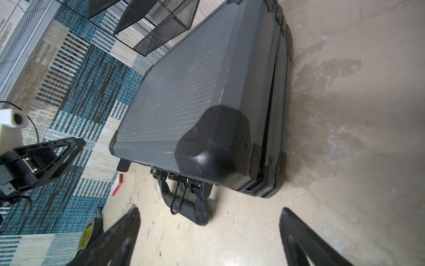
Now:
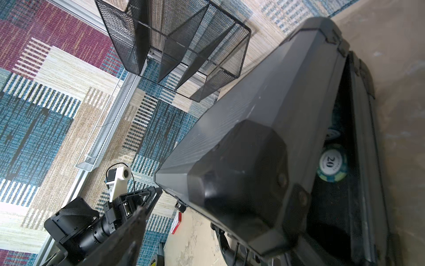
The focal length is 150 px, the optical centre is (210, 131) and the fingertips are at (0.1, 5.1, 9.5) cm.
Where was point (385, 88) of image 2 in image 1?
[299, 55]
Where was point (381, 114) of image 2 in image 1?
[293, 74]
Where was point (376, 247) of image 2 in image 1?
[271, 157]
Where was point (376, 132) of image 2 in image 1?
[287, 87]
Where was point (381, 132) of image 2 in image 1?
[291, 87]
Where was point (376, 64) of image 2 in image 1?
[297, 34]
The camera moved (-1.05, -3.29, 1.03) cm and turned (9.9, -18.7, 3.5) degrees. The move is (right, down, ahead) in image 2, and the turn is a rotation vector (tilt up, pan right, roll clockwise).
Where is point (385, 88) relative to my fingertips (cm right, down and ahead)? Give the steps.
In image 1: (299, 55)
Lens distortion: small, but non-square pixels can throw off triangulation
Depth by eye: about 16.3 cm
Right of the camera: about 19.2 cm
Down from the camera: about -4.4 cm
From the fingertips = (right, down, depth) - fingertips = (19.2, -4.4, 16.3) - (0.1, 5.1, 9.5) = (19.1, -9.5, 6.8) cm
Between the fingers? no
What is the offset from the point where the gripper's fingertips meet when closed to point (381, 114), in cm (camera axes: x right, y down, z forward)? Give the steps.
In image 1: (293, 74)
Lens distortion: small, but non-square pixels can throw off triangulation
Depth by eye: about 15.8 cm
Right of the camera: about 18.3 cm
Down from the camera: about -1.7 cm
From the fingertips = (right, down, depth) - fingertips = (18.3, -1.7, 15.8) - (0.1, 5.1, 9.5) = (18.2, -6.8, 6.3) cm
Between the fingers? no
